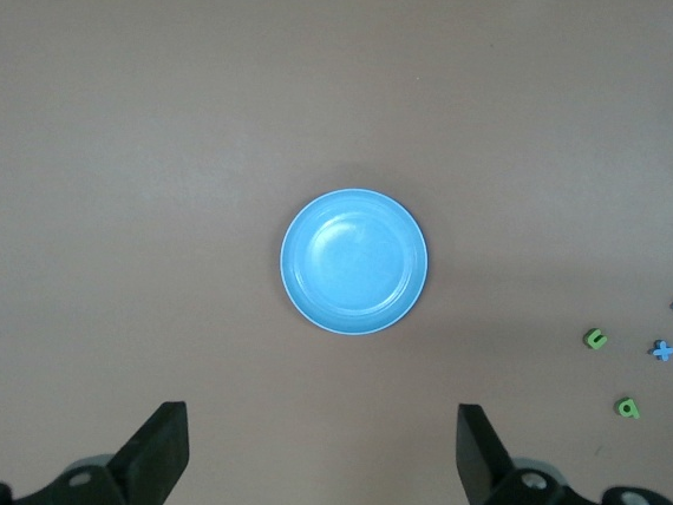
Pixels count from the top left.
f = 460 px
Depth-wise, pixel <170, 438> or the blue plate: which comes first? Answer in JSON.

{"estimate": "pixel <170, 438>"}

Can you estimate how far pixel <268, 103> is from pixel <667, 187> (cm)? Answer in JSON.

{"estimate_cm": 57.4}

